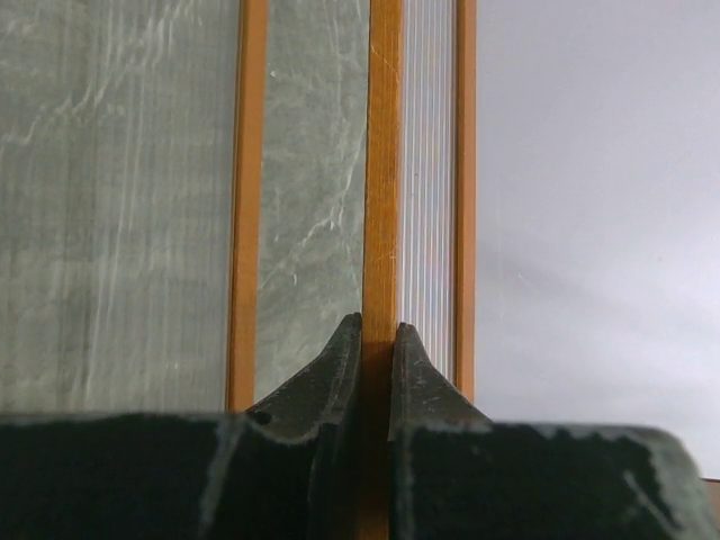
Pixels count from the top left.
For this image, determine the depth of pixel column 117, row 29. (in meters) 0.252 m
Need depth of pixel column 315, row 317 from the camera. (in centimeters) 41.3 cm
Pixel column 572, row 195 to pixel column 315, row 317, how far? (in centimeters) 33.5 cm
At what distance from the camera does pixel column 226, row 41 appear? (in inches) 12.6 in
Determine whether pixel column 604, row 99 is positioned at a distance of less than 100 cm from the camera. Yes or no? yes
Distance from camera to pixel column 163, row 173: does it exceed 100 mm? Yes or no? yes
